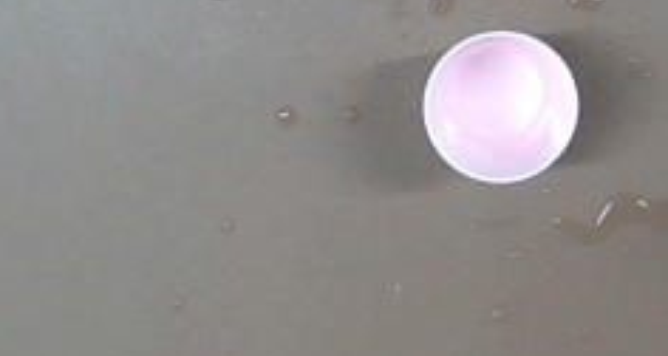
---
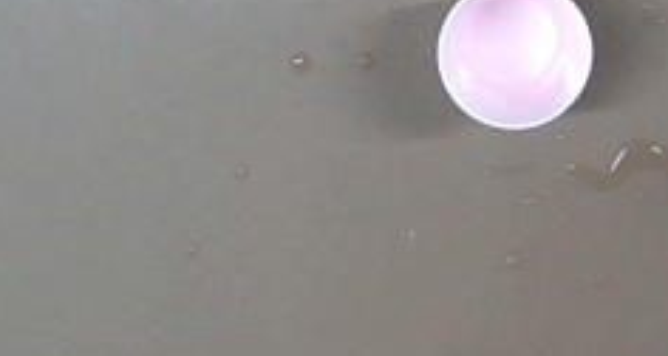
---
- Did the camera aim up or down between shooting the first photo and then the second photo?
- Down.
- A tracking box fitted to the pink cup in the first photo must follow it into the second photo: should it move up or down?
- Up.
